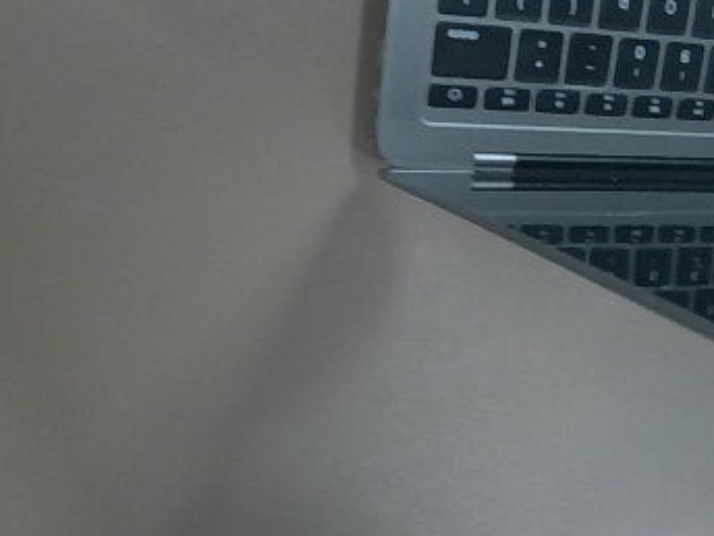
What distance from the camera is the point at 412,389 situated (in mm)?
324

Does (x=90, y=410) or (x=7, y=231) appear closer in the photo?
(x=7, y=231)

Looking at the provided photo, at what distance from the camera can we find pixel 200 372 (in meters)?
0.293

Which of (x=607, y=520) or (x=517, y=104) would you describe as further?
(x=607, y=520)

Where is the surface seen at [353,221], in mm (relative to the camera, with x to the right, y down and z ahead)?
(-1, -14, 298)

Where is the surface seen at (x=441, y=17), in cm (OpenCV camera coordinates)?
(2.5, -7.4, 28.2)

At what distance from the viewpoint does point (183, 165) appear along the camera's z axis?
0.274 m

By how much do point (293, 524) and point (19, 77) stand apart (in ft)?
0.535

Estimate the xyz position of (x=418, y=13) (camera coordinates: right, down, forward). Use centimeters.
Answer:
(1.8, -7.4, 27.8)

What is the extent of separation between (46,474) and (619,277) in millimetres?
179

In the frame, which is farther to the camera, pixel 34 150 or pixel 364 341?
pixel 364 341

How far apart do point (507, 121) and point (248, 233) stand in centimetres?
8.8

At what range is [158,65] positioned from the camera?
0.264 m

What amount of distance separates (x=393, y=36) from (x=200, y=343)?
0.107m

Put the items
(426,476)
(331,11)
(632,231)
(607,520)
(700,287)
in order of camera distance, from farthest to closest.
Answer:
(607,520)
(426,476)
(331,11)
(632,231)
(700,287)

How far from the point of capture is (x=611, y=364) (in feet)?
1.161

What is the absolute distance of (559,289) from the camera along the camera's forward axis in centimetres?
33.6

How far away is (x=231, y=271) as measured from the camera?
28.8cm

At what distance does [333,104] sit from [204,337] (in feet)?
0.258

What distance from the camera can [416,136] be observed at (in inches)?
11.37

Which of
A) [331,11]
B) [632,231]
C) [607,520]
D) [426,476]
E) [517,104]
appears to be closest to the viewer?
[632,231]

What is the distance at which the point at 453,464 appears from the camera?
339mm
